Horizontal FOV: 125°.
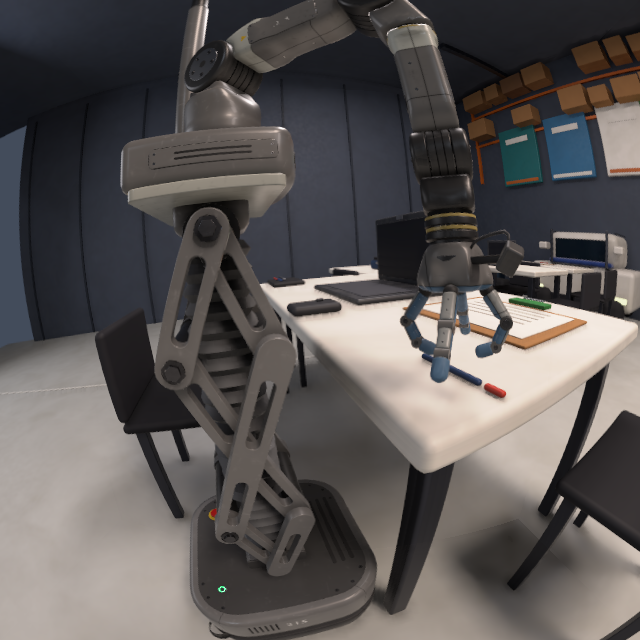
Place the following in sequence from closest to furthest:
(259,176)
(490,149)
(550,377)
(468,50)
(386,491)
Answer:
(259,176)
(550,377)
(386,491)
(468,50)
(490,149)

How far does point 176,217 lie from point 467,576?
1144 millimetres

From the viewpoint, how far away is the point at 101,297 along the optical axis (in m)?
4.109

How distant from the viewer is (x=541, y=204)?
13.300 ft

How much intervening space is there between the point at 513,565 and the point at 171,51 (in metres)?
6.283

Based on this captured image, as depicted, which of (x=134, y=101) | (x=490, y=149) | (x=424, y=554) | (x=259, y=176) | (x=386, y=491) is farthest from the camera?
(x=490, y=149)

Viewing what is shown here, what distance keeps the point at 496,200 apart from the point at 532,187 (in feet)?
3.261

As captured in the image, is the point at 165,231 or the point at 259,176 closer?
the point at 259,176

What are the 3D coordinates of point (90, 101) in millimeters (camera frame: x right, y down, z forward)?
(-4253, -4049, 3158)

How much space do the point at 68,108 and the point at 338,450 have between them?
689.1 cm

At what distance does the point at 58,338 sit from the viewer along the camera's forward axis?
387.8 centimetres

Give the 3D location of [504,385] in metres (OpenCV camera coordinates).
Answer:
(0.249, 0.089, 0.337)

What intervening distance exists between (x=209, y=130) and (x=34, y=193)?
624.9cm

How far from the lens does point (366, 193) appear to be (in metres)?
5.137

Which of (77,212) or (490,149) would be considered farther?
(490,149)

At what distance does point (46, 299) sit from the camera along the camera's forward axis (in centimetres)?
372.6

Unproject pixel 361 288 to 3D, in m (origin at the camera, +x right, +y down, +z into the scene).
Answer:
(0.161, -0.122, 1.132)

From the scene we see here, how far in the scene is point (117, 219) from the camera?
3.939 m

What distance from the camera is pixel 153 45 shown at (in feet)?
8.337

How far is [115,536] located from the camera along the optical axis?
713mm

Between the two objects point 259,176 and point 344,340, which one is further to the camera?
point 344,340

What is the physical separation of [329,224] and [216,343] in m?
4.983

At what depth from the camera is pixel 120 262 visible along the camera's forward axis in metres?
4.112
